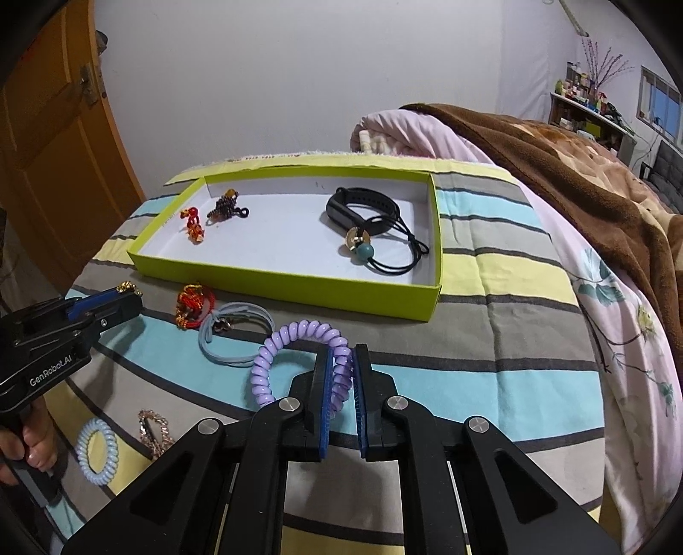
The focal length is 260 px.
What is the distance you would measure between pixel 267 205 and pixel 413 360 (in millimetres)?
217

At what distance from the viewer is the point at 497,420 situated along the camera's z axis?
0.366 ft

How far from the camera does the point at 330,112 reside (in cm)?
106.2

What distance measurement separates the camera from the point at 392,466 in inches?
4.18

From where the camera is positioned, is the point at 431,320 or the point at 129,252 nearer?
the point at 431,320

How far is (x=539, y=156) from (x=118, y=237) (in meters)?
0.769

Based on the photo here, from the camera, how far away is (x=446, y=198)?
252 mm

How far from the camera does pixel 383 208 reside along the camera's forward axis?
9.22 inches

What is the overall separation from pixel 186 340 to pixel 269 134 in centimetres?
120.1

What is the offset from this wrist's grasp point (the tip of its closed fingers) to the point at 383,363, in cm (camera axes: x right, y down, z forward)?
(2.4, 0.7, 1.5)

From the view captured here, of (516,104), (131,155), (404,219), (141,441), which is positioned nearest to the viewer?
(141,441)

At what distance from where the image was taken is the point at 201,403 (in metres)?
0.134

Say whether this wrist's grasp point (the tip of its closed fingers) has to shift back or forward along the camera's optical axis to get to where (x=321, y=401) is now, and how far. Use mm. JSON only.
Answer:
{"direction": "back", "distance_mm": 50}

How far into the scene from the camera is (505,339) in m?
0.142

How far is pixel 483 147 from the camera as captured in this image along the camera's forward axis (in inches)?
16.48

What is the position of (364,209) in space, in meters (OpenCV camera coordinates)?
(0.024, -0.074, 0.244)

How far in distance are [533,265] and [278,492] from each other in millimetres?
231

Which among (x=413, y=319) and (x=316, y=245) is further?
(x=316, y=245)

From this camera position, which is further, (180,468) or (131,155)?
(131,155)

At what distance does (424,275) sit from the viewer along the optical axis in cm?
18.3

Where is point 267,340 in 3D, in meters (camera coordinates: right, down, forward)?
(-0.038, 0.029, 0.134)

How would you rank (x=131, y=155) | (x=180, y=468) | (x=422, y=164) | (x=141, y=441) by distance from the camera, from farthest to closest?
(x=131, y=155)
(x=422, y=164)
(x=141, y=441)
(x=180, y=468)

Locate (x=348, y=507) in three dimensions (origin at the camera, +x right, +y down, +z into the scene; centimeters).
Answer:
(0.4, 10.7, 9.4)

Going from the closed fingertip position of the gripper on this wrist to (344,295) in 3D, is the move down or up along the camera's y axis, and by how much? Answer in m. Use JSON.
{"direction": "up", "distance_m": 0.031}

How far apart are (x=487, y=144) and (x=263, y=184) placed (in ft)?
1.482

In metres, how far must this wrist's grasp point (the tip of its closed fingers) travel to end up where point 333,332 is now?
0.014

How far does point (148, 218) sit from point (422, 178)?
1.207 feet
